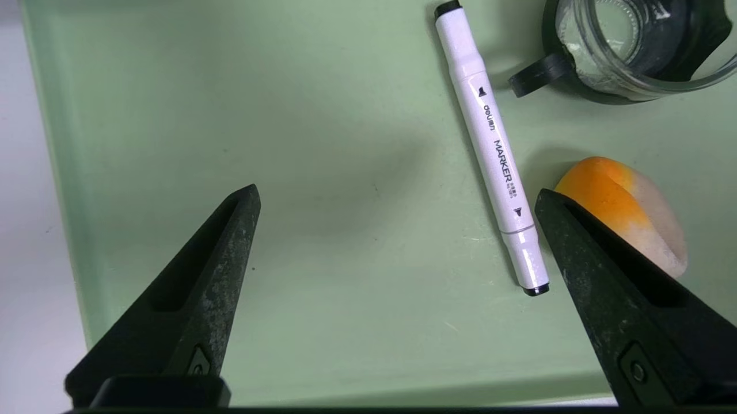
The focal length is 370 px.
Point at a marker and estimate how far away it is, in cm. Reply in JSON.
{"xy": [489, 144], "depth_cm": 18.2}
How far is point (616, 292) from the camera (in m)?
0.08
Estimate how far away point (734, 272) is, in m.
0.20
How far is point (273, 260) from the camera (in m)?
0.20
